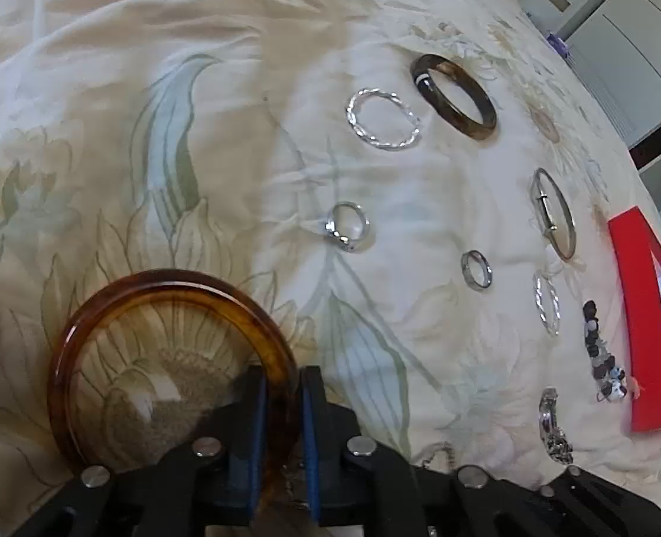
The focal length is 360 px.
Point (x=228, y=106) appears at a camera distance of 12.3 cm.
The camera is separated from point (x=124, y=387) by 8.2 cm.
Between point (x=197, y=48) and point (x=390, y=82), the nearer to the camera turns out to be point (x=197, y=48).
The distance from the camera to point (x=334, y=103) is 16.7 cm.
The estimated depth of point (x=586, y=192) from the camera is 28.7 cm.
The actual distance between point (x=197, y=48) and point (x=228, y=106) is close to 3.5 cm.
